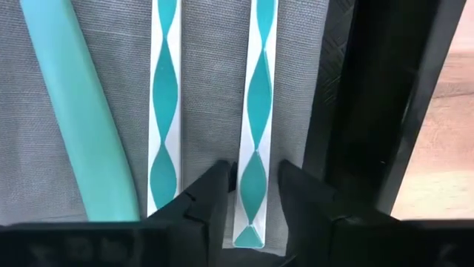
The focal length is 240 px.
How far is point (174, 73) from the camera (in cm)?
8.1
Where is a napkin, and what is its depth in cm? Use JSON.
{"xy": [204, 88], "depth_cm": 8.8}
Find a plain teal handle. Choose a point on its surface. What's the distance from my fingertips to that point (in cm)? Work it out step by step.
Where the fingertips would meet: at (260, 174), depth ≈ 10.9 cm
Plain teal handle: at (74, 111), depth ≈ 8.7 cm
Forward = object depth - fingertip depth = 8.7 - 10.9 = -2.2 cm
Right of the fingertips ≈ -7.0 cm
Down from the fingertips ≈ -2.7 cm
Total distance = √(forward² + right² + down²) = √((-2.2)² + (-7.0)² + (-2.7)²) = 7.8 cm
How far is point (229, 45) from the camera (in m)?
0.084
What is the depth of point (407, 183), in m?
0.117
